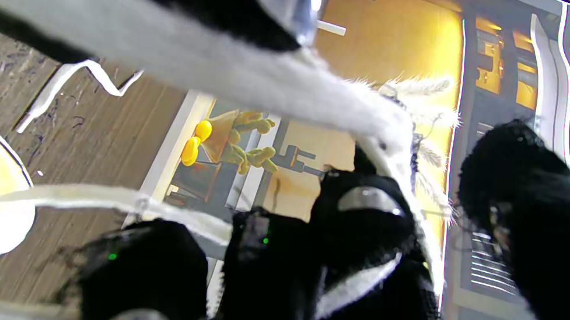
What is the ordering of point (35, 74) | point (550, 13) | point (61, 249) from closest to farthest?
point (35, 74) → point (61, 249) → point (550, 13)

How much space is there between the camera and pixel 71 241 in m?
0.362

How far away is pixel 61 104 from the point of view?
265 mm

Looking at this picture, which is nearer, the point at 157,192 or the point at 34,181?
the point at 34,181

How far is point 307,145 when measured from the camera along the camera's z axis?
57.4 centimetres

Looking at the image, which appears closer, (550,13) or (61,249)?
(61,249)

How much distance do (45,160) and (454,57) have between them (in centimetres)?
72.3

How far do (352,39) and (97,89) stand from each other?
49.9cm

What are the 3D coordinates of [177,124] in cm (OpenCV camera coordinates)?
(-18.1, -6.0, 54.1)

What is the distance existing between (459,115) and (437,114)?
49 millimetres

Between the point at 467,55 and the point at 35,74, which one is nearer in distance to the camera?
the point at 35,74

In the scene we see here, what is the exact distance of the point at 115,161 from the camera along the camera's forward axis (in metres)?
0.403

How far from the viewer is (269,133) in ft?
1.874

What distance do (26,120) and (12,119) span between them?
0.034ft

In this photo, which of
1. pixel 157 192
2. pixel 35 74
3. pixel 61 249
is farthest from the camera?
pixel 157 192

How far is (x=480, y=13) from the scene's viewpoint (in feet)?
2.343

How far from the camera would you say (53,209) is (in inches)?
12.20

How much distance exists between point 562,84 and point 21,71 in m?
0.934

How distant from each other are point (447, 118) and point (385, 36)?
8.27 inches

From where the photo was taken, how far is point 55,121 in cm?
26.5

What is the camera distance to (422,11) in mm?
692

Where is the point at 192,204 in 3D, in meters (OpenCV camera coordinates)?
(-0.151, 0.074, 0.520)

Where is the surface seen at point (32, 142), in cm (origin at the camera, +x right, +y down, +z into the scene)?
(-19.6, -1.4, 24.6)
